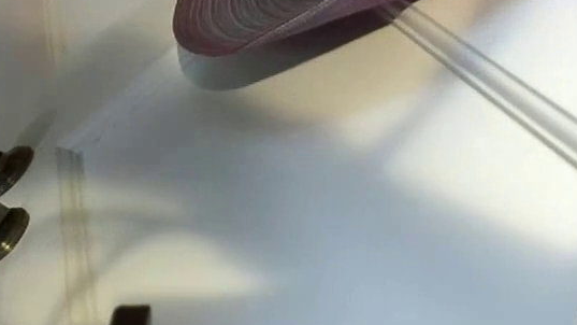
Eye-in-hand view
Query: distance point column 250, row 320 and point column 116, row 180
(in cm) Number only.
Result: 24.3
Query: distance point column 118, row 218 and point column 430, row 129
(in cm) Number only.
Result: 24.2
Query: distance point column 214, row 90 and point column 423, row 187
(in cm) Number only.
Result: 25.6
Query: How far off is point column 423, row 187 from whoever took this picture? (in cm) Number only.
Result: 40.5
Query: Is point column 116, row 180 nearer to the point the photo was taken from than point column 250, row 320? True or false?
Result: false
